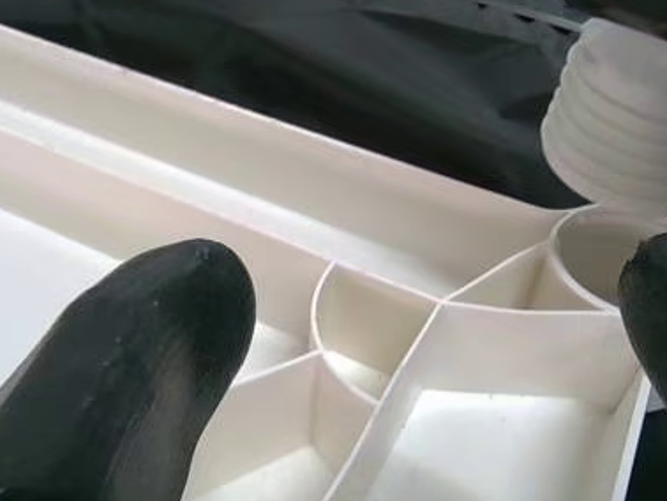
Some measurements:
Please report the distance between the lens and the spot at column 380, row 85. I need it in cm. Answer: 30.1 centimetres
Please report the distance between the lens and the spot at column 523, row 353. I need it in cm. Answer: 18.1 centimetres
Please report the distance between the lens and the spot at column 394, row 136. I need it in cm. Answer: 27.5 centimetres
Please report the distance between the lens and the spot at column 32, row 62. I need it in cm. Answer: 25.9 centimetres
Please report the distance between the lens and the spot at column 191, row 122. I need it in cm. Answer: 24.1 centimetres
